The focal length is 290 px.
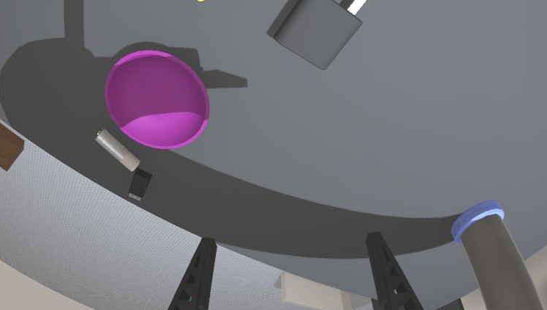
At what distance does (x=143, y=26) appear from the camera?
0.613ft

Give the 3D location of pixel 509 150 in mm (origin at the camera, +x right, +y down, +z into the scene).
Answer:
(290, -5, 271)

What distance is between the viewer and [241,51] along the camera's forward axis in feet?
0.670

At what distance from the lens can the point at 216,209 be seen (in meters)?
0.323

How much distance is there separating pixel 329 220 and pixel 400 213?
94 millimetres

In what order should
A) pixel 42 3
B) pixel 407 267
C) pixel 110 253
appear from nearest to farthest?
1. pixel 42 3
2. pixel 407 267
3. pixel 110 253

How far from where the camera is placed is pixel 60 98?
0.221m

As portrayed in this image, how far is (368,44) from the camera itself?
20.0cm

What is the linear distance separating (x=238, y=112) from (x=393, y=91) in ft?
0.436

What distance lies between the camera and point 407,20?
18.5 cm

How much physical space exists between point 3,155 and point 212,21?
176.2 cm

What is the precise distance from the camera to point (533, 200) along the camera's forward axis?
1.136ft

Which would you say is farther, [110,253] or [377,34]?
[110,253]

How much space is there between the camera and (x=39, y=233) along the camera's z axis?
76.77 inches

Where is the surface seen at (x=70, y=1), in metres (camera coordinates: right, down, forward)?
(-0.162, -0.120, 0.166)

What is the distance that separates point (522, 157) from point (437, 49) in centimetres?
22.8

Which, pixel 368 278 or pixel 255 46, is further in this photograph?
pixel 368 278
